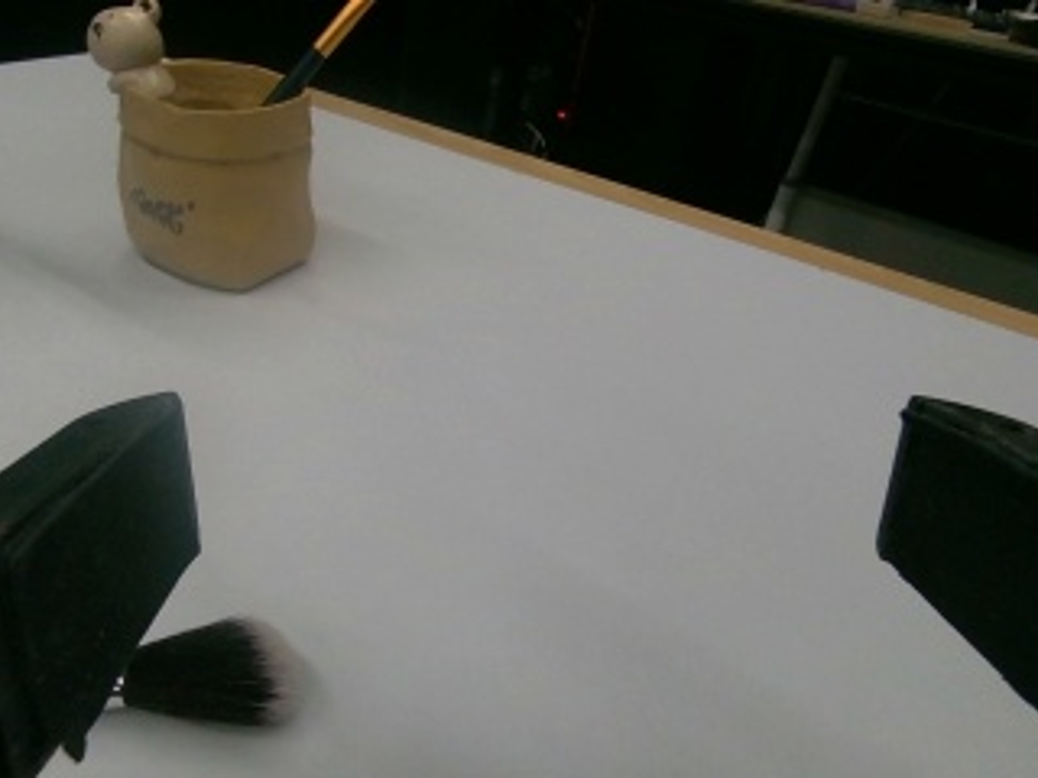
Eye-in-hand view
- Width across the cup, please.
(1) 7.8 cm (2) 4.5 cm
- 1
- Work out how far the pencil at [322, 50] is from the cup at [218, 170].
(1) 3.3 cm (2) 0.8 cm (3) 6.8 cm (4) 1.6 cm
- 3
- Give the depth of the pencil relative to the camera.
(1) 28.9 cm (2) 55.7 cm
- 1
